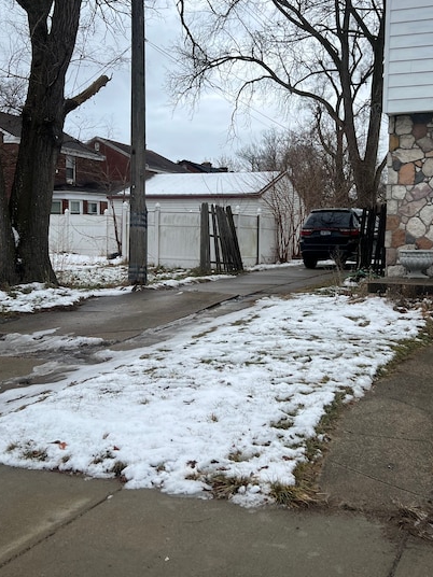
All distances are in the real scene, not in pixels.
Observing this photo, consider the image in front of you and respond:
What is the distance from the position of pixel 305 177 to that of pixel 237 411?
2195 centimetres

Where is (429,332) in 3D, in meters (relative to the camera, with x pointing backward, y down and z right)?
(-6.95, 0.47, 2.33)

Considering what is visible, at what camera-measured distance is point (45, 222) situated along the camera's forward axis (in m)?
11.7

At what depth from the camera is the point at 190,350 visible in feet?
20.3

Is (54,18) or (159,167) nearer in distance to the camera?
(54,18)

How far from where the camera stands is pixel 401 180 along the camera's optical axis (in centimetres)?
956

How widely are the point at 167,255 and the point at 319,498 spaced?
52.5 ft

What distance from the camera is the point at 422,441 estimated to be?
3.88m

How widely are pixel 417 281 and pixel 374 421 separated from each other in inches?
201

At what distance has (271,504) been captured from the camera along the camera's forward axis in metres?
3.17

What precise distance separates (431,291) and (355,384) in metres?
4.12

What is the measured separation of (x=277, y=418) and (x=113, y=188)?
29455 mm

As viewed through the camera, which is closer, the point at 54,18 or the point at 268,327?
the point at 268,327

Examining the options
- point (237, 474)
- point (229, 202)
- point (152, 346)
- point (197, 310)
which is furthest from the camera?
point (229, 202)

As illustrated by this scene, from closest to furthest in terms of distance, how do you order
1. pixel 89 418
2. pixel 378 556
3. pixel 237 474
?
pixel 378 556
pixel 237 474
pixel 89 418

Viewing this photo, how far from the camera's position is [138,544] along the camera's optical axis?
2.84 m

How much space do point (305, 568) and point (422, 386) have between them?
8.79ft

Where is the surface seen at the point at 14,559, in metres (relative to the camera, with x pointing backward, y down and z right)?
(-2.78, 1.13, -0.84)

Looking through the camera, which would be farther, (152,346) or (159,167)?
(159,167)

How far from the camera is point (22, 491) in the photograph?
11.3ft

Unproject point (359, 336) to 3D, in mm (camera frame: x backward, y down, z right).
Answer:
(-6588, 492, 1474)

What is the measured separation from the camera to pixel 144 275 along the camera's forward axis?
40.2ft

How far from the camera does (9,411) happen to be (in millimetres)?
4727
